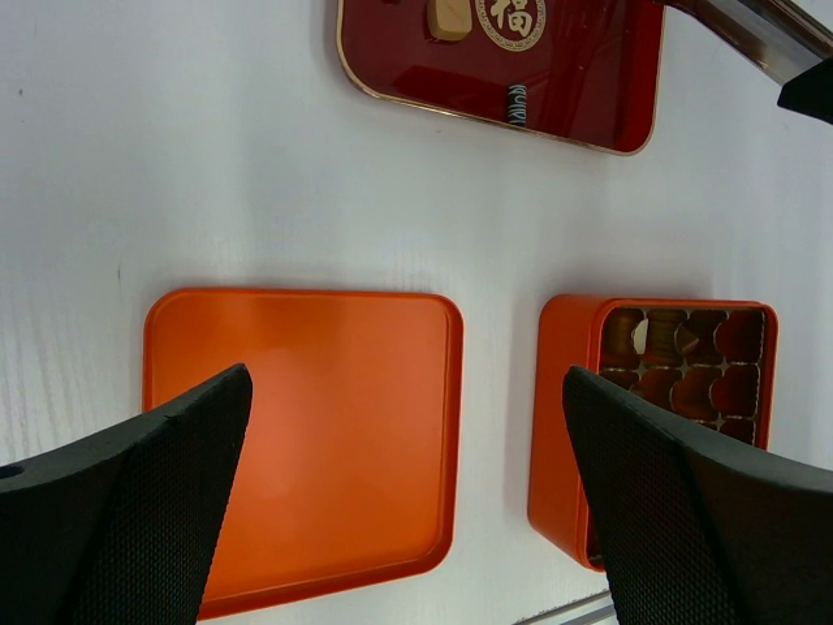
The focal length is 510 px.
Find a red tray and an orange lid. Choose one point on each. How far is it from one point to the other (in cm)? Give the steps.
Red tray: at (586, 61), depth ≈ 36.5 cm
Orange lid: at (342, 500), depth ≈ 31.9 cm
Offset in the image plane ≈ 34.3 cm
Depth offset = 36.5 − 31.9 = 4.6 cm
Total distance = √(offset in the image plane² + depth offset²) = √(34.3² + 4.6²) = 34.6 cm
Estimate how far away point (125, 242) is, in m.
0.260
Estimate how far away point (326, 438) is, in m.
0.312
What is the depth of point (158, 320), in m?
0.268
